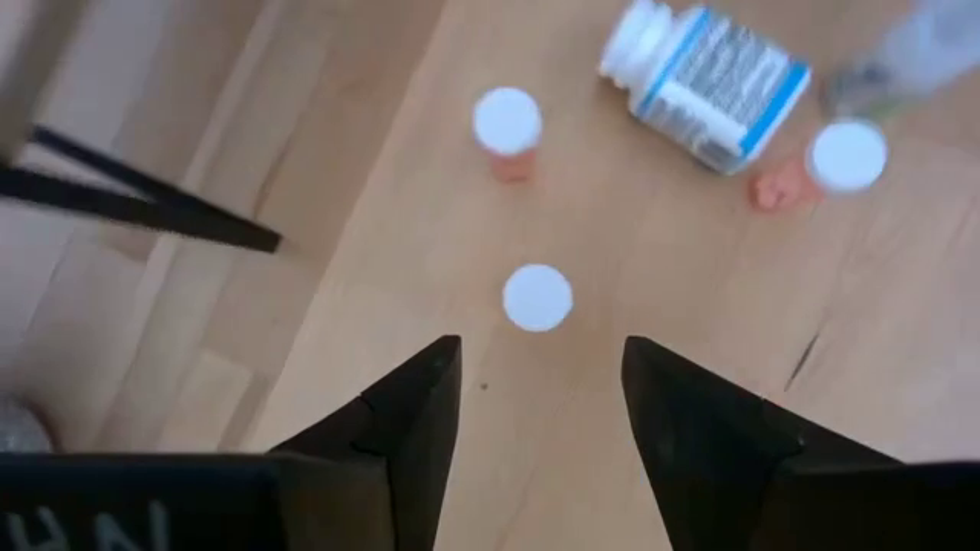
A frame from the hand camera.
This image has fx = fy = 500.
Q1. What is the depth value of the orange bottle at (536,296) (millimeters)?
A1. Around 190 mm.

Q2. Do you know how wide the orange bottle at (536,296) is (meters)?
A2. Around 0.027 m.

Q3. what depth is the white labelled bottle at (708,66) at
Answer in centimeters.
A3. Around 21.3 cm.

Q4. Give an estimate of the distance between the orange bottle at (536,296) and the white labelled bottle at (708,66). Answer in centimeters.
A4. Around 12.7 cm.

